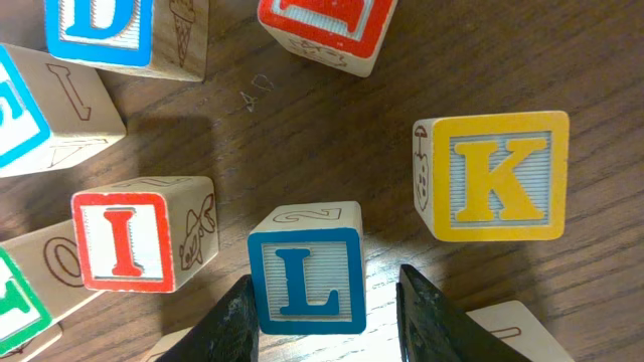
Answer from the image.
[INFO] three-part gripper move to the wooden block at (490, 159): Right by 1.6 in, then up by 1.7 in, then back by 0.1 in
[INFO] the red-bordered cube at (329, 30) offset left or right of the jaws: Right by 0.1 in
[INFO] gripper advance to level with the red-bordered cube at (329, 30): 0.5 in
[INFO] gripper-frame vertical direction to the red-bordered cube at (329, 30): Up
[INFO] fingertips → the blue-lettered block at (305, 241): 0.9 in
